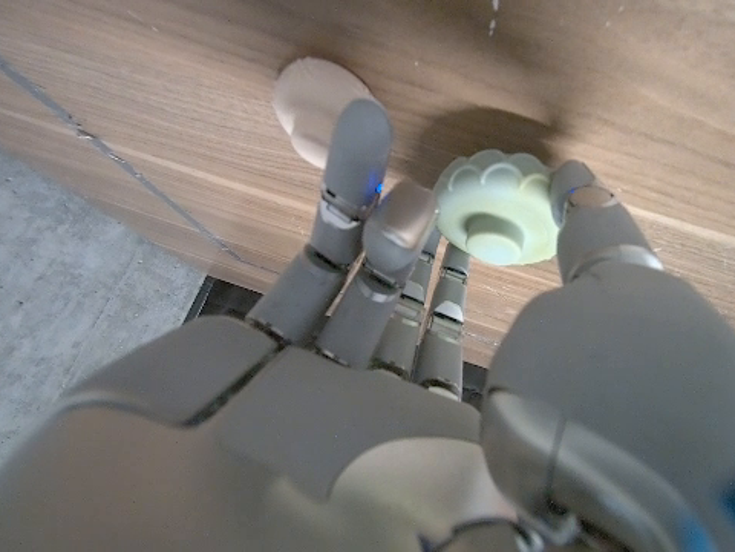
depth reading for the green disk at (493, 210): 12.6 centimeters.
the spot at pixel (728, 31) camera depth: 8.0 centimeters.
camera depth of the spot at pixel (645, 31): 8.9 centimeters.
